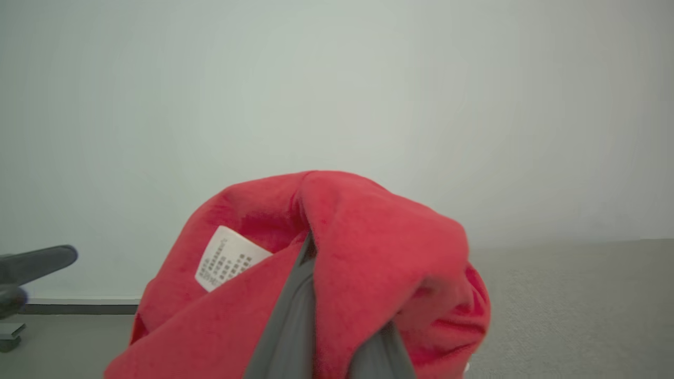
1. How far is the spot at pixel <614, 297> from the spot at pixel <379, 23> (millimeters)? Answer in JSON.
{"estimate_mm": 649}
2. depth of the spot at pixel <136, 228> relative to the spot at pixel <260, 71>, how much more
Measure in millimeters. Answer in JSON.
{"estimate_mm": 111}
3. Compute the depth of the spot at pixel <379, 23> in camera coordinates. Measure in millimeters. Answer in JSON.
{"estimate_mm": 565}
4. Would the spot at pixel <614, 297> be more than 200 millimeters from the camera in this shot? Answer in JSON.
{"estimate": true}
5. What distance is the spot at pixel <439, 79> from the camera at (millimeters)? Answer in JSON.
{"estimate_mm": 610}
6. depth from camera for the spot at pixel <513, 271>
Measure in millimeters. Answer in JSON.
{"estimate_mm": 408}
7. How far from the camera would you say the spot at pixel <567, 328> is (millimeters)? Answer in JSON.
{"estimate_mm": 292}
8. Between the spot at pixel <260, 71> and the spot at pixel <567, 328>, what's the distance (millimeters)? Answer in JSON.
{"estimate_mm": 705}
